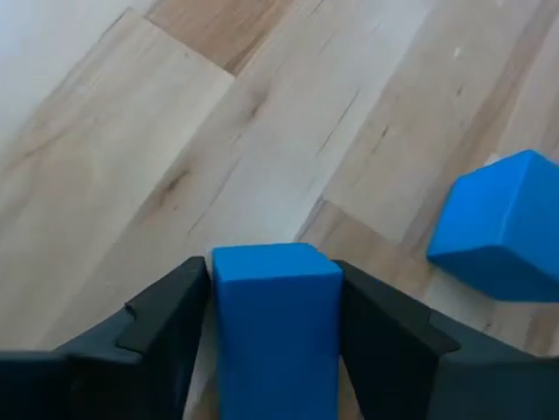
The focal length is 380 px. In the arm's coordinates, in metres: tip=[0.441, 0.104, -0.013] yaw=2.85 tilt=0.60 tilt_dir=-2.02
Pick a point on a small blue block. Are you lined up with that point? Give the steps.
Small blue block: at (276, 309)
Where the gripper would land, going straight down: (271, 279)
Error right in the picture ≈ -0.003 m
Error up in the picture ≈ -0.008 m
Picture right, in the arm's axes = (cos(yaw), sin(yaw)) = (cos(2.85), sin(2.85)) = (-0.958, 0.287)
Picture up, in the arm's axes = (-sin(yaw), cos(yaw)) = (-0.287, -0.958)
Move = error right × picture right + error up × picture up = -0.003 × (-0.958, 0.287) + (-0.008) × (-0.287, -0.958) = (0.005, 0.007) m
Target = tip + move = (0.441, 0.104) + (0.005, 0.007) = (0.446, 0.111) m
Length of the move = √(0.005² + 0.007²) = 0.009 m
Lined up (within 0.02 m)? 0.009 < 0.02, so yes
